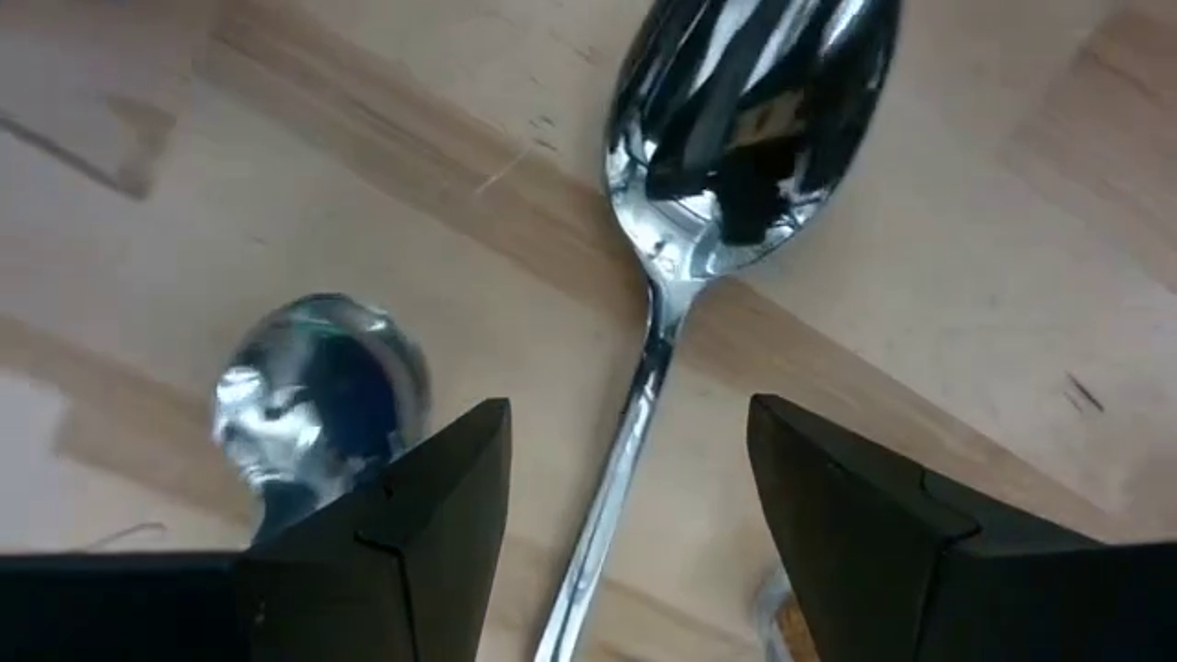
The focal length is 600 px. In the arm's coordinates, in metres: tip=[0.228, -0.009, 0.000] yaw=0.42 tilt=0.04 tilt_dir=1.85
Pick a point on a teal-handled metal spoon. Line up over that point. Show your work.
Teal-handled metal spoon: pixel (754, 111)
Spot straight below the gripper: (637, 399)
Offset right in the picture ≈ 0.016 m
Offset up in the picture ≈ 0.054 m
Picture right, in the arm's axes = (cos(yaw), sin(yaw)) = (cos(0.42), sin(0.42)) = (0.913, 0.408)
Picture up, in the arm's axes = (-sin(yaw), cos(yaw)) = (-0.408, 0.913)
Move = offset right · picture right + offset up · picture up = 0.016 · (0.913, 0.408) + 0.054 · (-0.408, 0.913) = (-0.007, 0.056) m
Target = tip + move = (0.228, -0.009) + (-0.007, 0.056) = (0.221, 0.047) m
Length of the move = √((-0.007)² + 0.056²) = 0.056 m
Lined up already (within 0.02 m)? 0.056 ≥ 0.02, so no
